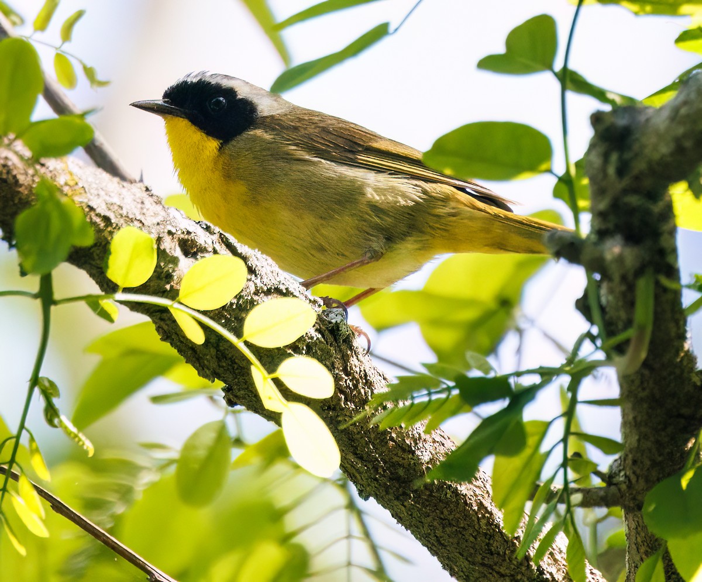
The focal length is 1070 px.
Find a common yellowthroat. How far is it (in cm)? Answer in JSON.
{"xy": [324, 188], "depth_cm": 27.6}
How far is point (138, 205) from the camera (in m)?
0.182
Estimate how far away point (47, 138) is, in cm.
15.1
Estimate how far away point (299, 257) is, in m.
0.275
